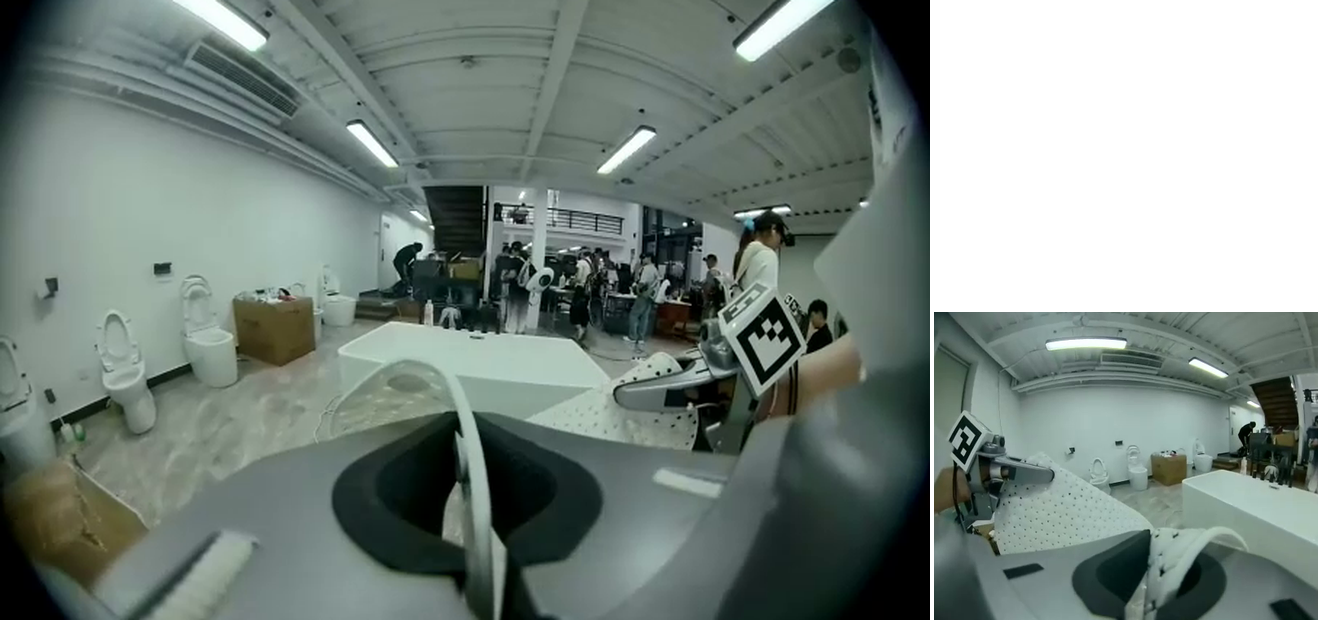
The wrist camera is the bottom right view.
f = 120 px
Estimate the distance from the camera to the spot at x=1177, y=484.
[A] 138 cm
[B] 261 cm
B
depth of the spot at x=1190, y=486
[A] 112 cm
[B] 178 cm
A
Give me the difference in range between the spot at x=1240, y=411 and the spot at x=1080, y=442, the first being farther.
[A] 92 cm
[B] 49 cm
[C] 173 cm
A
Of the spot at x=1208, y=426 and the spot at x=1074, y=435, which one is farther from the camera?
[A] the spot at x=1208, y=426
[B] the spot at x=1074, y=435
A
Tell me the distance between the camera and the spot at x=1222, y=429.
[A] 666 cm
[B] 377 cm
B
